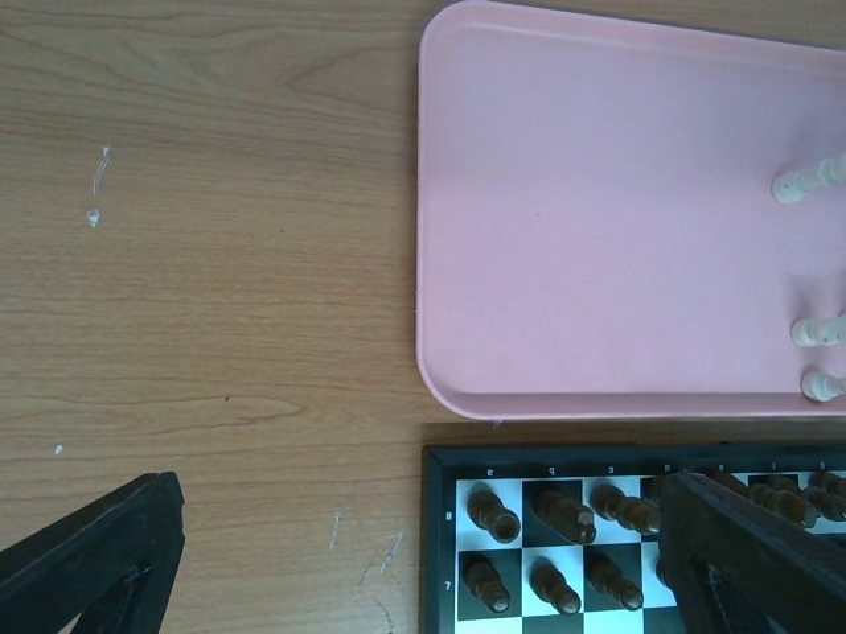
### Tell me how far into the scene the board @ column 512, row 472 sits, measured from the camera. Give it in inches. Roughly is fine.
10 inches.

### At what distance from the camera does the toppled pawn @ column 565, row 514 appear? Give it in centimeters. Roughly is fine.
22 centimeters.

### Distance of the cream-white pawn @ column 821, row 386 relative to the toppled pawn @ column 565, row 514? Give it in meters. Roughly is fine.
0.18 meters.

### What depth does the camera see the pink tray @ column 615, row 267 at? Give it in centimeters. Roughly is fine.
28 centimeters.

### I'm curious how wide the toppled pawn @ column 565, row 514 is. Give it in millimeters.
16 millimeters.

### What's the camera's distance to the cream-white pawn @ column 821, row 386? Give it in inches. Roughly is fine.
11 inches.

